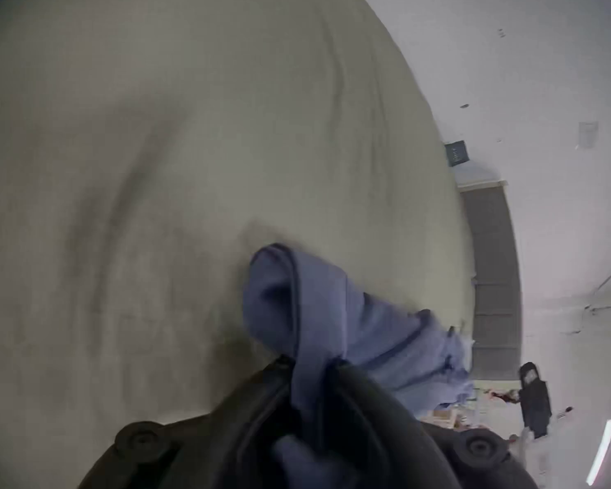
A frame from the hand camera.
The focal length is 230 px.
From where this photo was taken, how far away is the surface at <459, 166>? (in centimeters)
119.2 centimeters.

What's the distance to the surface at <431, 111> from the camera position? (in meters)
0.939 meters.

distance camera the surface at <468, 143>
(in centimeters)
102.4 centimeters.

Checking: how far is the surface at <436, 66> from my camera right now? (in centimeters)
71.9 centimeters.

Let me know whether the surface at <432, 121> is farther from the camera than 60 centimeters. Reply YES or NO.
YES.

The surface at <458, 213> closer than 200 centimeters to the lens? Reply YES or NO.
YES.

